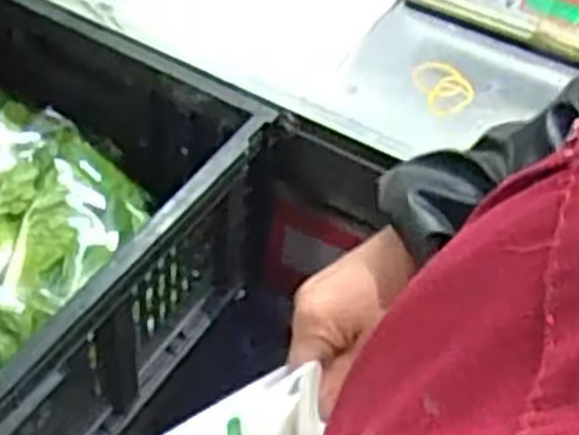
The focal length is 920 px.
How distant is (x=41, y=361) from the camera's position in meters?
0.595

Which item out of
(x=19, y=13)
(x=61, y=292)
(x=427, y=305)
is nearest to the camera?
(x=427, y=305)

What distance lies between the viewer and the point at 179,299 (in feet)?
2.539

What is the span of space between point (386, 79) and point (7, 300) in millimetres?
362

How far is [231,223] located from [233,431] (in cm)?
36.6

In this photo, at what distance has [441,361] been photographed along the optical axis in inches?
12.12

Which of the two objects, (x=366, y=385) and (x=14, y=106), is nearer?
(x=366, y=385)

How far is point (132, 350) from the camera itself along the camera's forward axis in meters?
0.746

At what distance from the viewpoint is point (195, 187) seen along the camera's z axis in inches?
26.48

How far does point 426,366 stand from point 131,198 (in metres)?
0.504

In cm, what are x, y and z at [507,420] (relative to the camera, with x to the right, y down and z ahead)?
(6.4, 5.9, 26.9)

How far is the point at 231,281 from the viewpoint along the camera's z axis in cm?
83.8

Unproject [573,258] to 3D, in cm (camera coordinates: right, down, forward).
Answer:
(8.8, 1.3, 28.0)

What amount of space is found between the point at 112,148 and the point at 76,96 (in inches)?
3.16

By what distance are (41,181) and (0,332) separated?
144 millimetres

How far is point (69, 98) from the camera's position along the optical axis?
87.8cm

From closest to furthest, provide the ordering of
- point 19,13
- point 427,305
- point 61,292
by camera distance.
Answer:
point 427,305 < point 61,292 < point 19,13

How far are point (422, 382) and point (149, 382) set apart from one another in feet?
1.632

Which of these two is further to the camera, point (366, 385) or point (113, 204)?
point (113, 204)

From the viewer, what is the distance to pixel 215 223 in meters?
0.762

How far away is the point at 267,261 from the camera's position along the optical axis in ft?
3.731

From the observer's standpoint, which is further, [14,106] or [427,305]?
[14,106]

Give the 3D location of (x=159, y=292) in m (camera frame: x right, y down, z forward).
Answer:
(-0.103, 0.059, 0.742)
